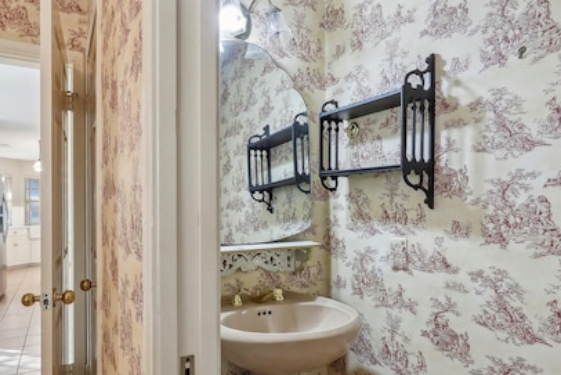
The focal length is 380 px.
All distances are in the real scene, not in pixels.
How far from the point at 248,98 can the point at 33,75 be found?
2.68 meters

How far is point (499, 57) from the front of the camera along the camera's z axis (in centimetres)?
134

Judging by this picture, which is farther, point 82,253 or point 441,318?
point 82,253

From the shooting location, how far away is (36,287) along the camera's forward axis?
18.8ft

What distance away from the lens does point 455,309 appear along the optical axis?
141 centimetres

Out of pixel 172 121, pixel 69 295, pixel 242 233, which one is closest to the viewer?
pixel 172 121

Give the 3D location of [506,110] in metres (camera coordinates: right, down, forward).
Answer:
(0.68, -0.23, 1.31)

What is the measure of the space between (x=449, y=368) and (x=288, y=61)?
4.65 feet

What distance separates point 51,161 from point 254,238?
2.91 ft

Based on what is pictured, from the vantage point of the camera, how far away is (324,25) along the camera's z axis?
1988 millimetres

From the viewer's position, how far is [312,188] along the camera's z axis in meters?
1.89

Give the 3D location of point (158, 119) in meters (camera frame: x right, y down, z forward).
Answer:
(-0.19, -0.10, 0.58)

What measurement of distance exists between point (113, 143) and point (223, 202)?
0.71 m

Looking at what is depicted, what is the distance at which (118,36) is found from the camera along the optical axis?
0.99 metres

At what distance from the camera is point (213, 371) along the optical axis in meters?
0.60

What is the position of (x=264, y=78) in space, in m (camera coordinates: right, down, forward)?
(-0.09, -0.49, 1.77)

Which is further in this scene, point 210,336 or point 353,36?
point 353,36

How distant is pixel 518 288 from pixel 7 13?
2.52 meters

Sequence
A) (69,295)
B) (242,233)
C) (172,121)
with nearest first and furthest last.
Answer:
(172,121)
(69,295)
(242,233)

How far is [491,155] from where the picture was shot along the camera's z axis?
1.34 m

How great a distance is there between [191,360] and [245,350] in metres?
0.70

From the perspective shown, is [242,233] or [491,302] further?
[242,233]

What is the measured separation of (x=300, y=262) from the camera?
1821 millimetres
